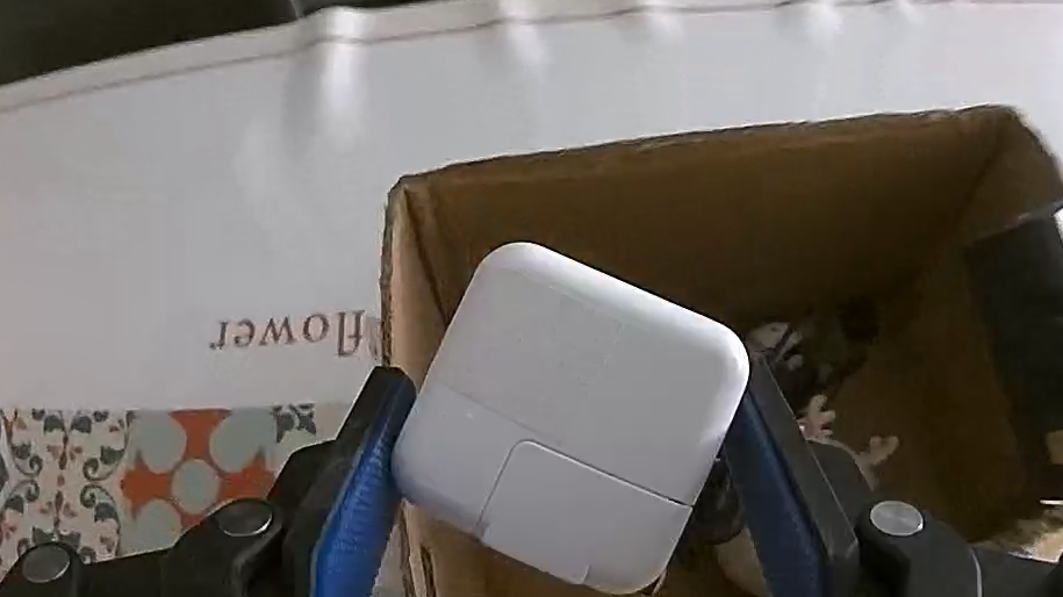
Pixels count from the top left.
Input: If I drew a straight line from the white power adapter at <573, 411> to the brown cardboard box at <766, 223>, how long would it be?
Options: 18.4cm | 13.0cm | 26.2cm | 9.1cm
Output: 18.4cm
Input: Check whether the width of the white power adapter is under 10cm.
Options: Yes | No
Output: Yes
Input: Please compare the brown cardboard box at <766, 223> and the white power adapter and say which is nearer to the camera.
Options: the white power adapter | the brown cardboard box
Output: the white power adapter
